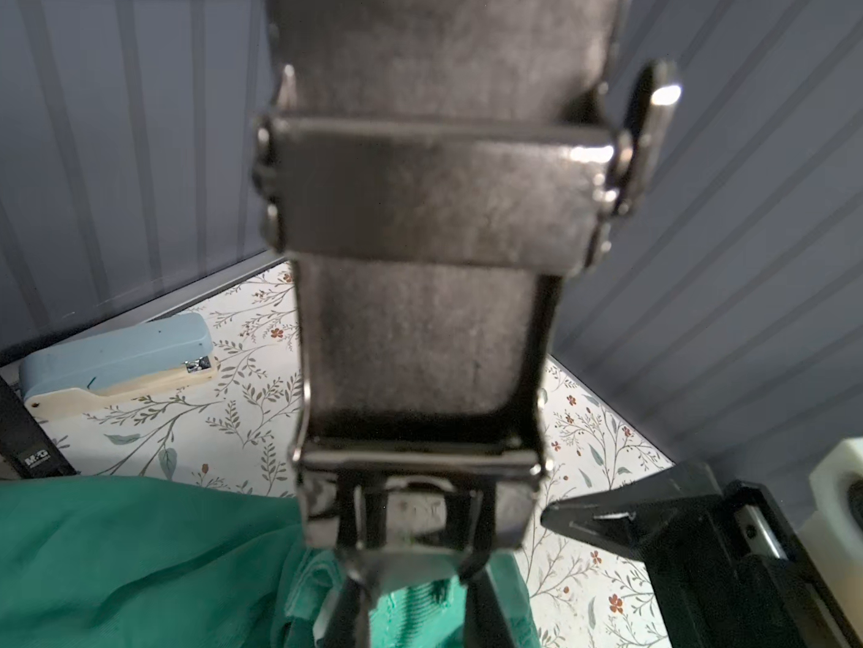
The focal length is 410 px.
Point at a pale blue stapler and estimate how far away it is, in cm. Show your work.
Pixel: (92, 372)
Opposite edges: (108, 332), (125, 401)
Size in pixels = sqrt((125 - 108)**2 + (401 - 332)**2) = 71 px
True size ~ 6.2 cm
Depth = focal length * true size / size in pixels = 410 * 6.2 / 71 = 35.8 cm
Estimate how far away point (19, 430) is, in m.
0.316
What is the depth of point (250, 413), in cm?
43.1
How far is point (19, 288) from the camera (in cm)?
35.7
